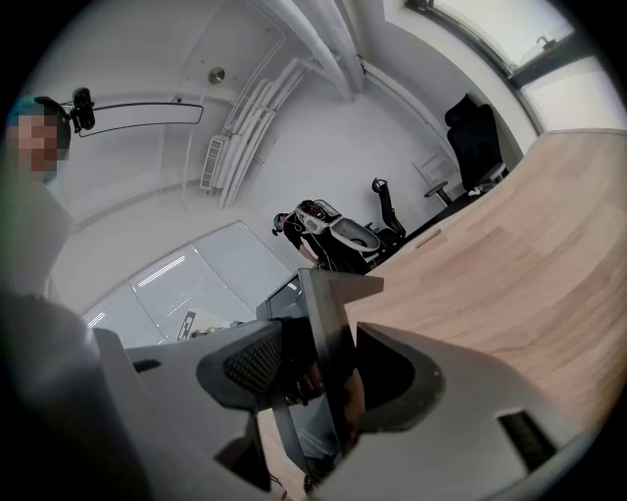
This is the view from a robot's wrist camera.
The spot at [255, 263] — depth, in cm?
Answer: 252.2
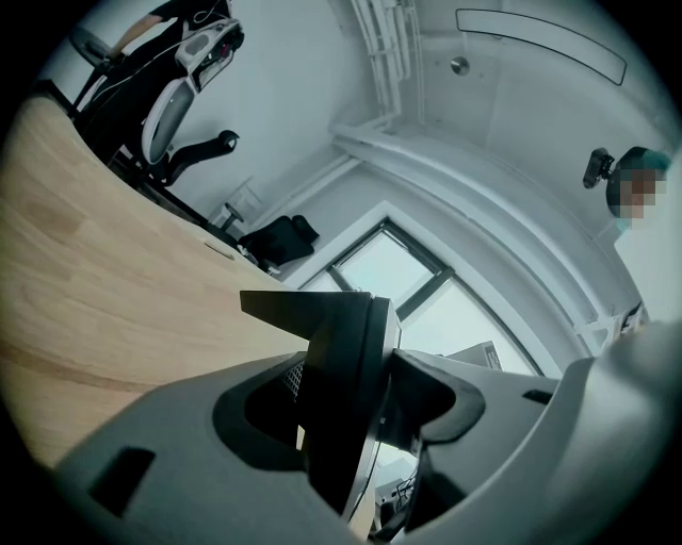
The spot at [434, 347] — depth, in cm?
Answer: 130.6
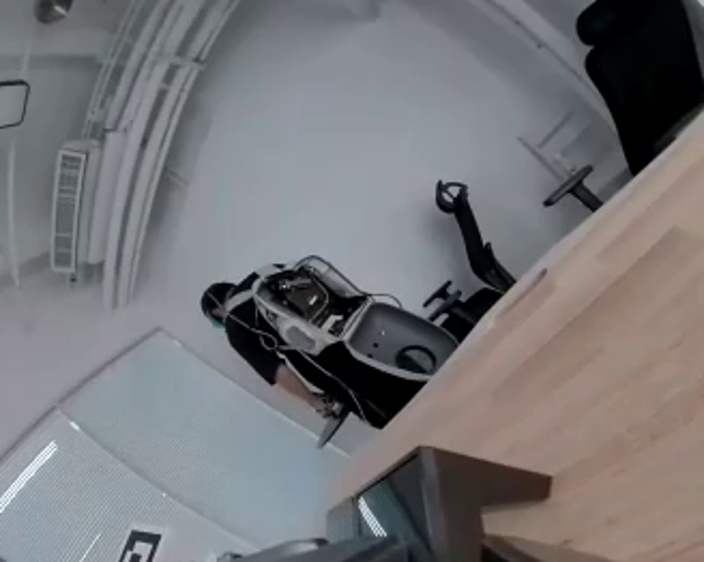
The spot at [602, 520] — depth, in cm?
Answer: 10.1
